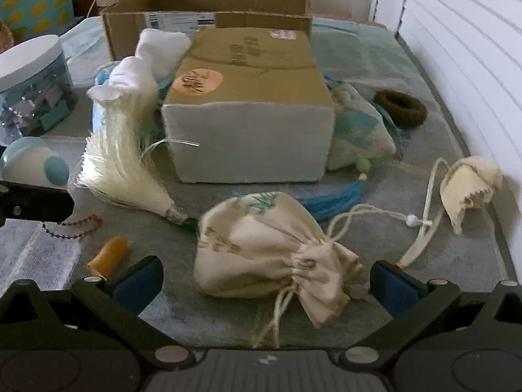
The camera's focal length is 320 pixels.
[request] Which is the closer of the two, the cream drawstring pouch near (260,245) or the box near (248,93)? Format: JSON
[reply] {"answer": "cream drawstring pouch"}
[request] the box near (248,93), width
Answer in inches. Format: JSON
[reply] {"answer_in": 3.7}
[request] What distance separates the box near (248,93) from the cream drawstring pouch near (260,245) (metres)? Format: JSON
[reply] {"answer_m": 0.083}
